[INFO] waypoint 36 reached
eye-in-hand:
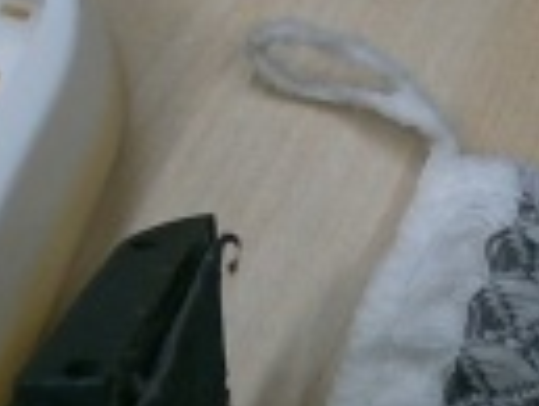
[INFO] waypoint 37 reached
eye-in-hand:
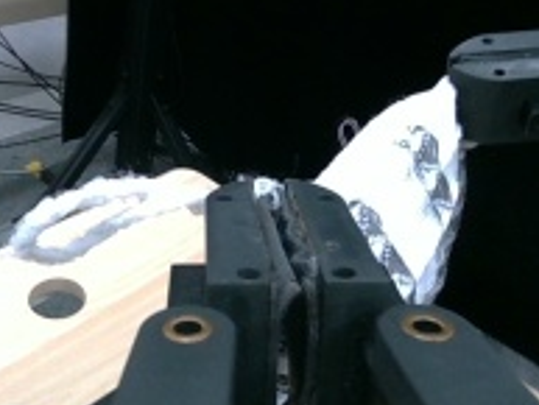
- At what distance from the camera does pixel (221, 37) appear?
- 139.0 cm.
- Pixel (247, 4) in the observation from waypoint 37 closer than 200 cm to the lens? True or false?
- True.
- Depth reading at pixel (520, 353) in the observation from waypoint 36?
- 12.2 cm.
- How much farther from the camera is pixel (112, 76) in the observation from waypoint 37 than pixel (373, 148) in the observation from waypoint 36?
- 137.9 cm.
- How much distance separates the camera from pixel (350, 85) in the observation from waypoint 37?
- 124.0 cm.
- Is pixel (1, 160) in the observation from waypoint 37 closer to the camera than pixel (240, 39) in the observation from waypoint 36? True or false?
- False.
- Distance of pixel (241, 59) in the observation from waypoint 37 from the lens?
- 138.2 cm.
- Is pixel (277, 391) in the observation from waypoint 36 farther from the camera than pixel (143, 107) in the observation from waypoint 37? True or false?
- False.
